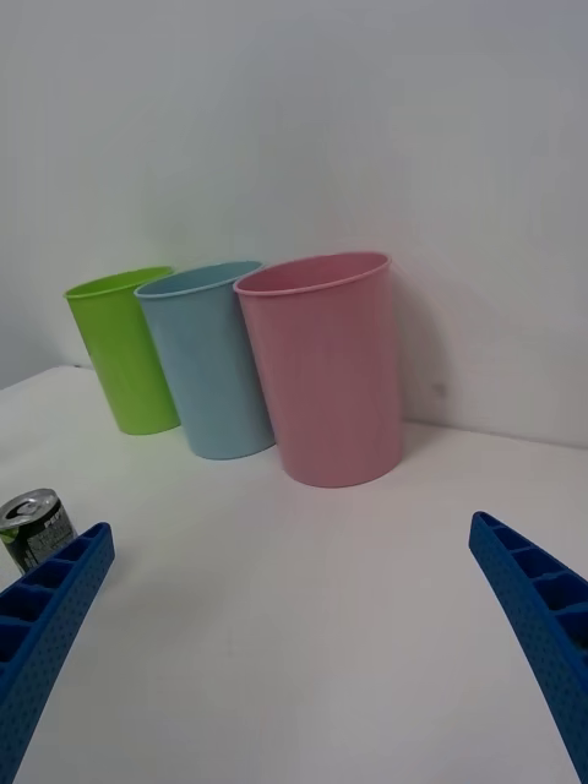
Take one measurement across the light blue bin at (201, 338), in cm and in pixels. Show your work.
Real span ≈ 26.3 cm
Edge pixels: (198, 268), (211, 459)
Span in the image = sqrt((211 - 198)^2 + (459 - 268)^2) = 191 px
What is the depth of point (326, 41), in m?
0.482
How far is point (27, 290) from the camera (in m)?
1.110
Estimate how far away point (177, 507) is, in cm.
54.5
